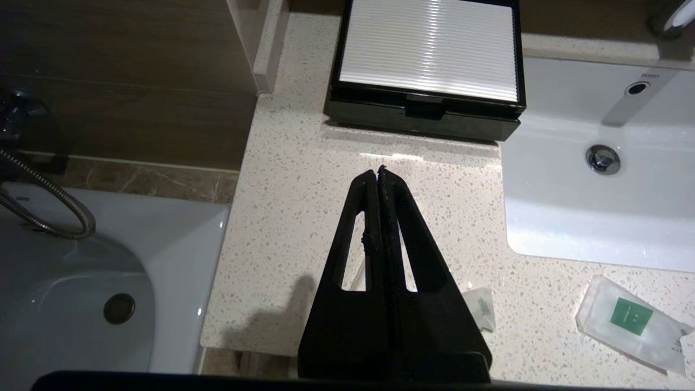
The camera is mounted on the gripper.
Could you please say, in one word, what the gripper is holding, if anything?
Nothing
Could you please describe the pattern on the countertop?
The countertop is pale with small darker speckles scattered across it.
Distance of the spot at (663, 260) from the lens? Tell me briefly.
I'd say 519 millimetres.
Between the spot at (503, 16) and the bathtub @ (82, 304), how far is it? Tell me briefly.
Estimated: 1162 millimetres.
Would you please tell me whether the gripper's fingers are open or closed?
They are closed.
The spot at (525, 317) or the bathtub @ (82, 304): which one is nearer the camera? Tell me briefly.
Closer: the spot at (525, 317)
